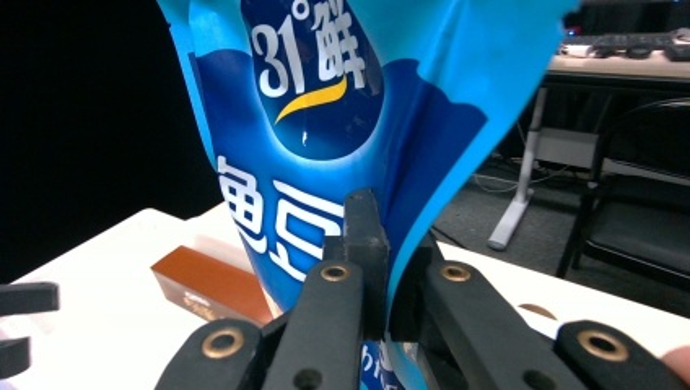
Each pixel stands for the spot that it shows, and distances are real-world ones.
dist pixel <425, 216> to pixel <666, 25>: 200.9 centimeters
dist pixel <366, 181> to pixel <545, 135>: 162.8 centimeters
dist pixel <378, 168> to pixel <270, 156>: 5.4 centimeters
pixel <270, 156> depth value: 14.0 centimeters
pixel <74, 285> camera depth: 41.8 centimeters
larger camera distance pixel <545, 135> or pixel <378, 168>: Pixel <545, 135>
